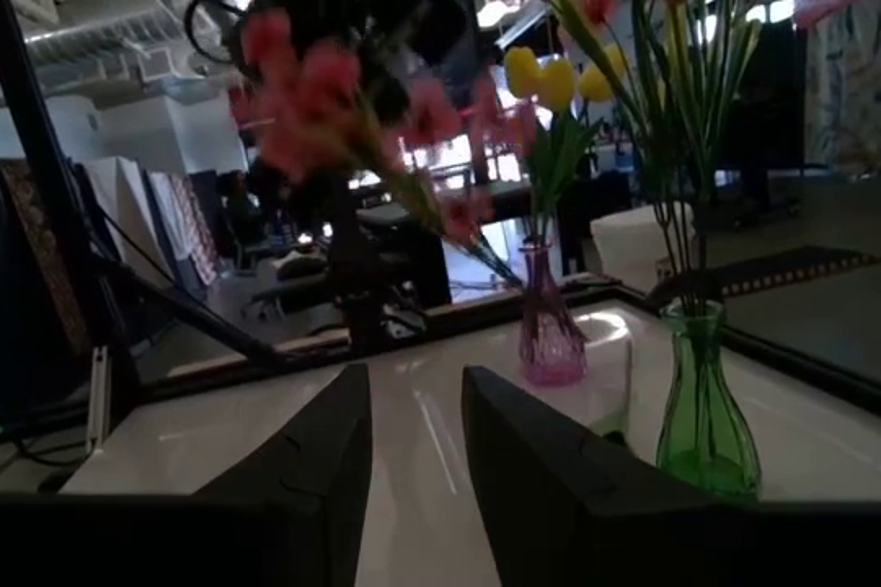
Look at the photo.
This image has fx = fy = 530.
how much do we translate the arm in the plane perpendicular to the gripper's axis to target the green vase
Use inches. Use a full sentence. Aligning the claw with the green vase in the tool frame takes 8.2 in to the right and 6.0 in down.
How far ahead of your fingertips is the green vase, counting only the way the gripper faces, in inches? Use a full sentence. Projected onto the approach axis, the distance from the fingertips to the green vase comes to 7.3 in.
